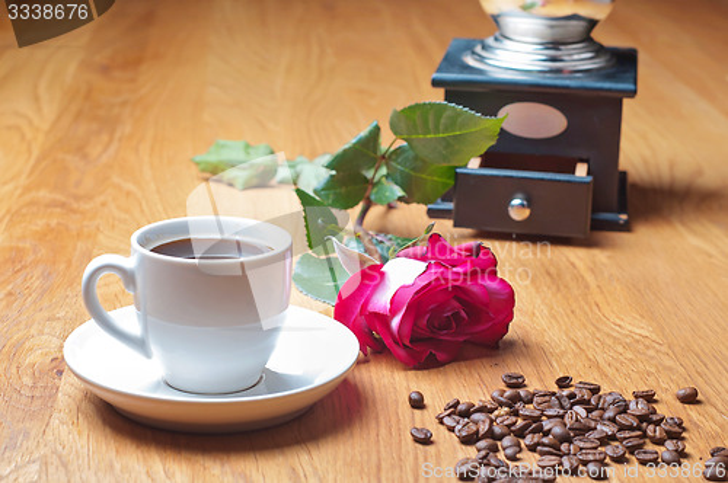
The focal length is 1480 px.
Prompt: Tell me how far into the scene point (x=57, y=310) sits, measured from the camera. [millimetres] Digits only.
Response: 762

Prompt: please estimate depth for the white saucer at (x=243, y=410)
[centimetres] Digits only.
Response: 60.0

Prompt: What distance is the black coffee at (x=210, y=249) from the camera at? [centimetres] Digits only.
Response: 63.0

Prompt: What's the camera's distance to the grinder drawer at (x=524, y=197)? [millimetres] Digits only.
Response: 885

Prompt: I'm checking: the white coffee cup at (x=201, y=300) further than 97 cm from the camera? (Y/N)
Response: N

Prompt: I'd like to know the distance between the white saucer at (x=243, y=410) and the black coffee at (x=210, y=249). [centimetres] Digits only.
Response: 7.4

